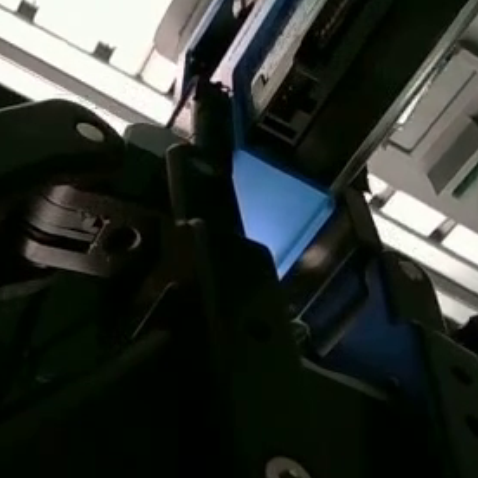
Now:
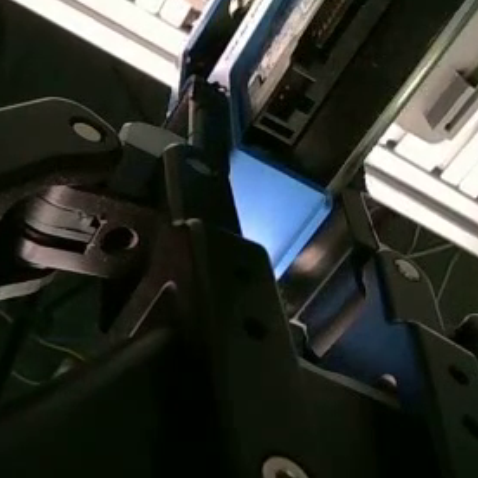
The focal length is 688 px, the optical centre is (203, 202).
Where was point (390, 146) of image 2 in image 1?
[436, 238]
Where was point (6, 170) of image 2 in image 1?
on the gripper
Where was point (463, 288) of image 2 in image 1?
out of view
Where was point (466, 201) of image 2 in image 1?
out of view
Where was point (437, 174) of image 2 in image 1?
out of view
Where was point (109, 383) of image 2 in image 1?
on the gripper
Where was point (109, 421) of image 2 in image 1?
on the gripper
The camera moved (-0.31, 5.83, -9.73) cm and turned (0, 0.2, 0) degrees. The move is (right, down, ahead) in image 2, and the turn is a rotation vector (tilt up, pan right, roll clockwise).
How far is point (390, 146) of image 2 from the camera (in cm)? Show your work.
In image 1: (436, 238)
Lens distortion: small
Corrected for the turn = (436, 238) rotated by (0, -0.2, 0) degrees = (433, 238)
Disparity in y = 238 - 146 = 92 px
Pixels from centre = 238 - 202 = 36 px
Depth = (focal length * move down - pixels from centre * move ahead) / disparity = (688 * 5.83 - 36 * (-9.73)) / 92 = (4011.04 - (-350.28)) / 92 = 4361.32 / 92 = 47.4 cm
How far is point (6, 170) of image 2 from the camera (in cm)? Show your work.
In image 1: it moves with the camera, so can't triangulate
Estimated depth: about 9.3 cm
